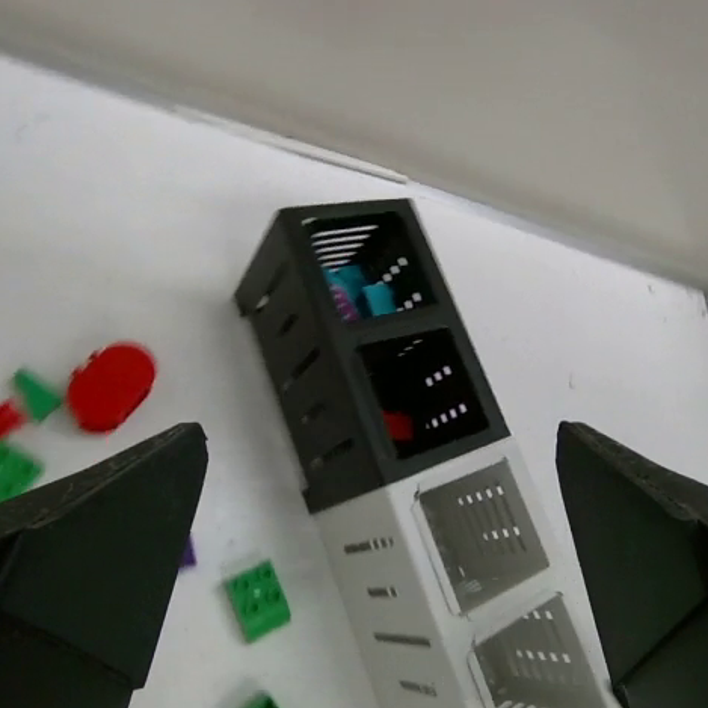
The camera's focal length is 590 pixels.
With pixel rows counted downward from the top edge, which has the larger row number, the green studded lego seen at column 255, row 595 or the small red lego seen at column 5, row 418?
The green studded lego

With y measured downward from the top of the image, whose center has the lower y number, the small red lego seen at column 5, row 418 or the green studded lego seen at column 255, row 595?
The small red lego

If the photo is rotated 180 degrees, on which side of the small red lego seen at column 5, row 418 does the green studded lego seen at column 255, row 595 appear, right or left?
Left

If someone behind the camera can't find the green studded lego seen at column 255, row 595, should I say check to the left or right of the small red lego seen at column 5, row 418?
Right

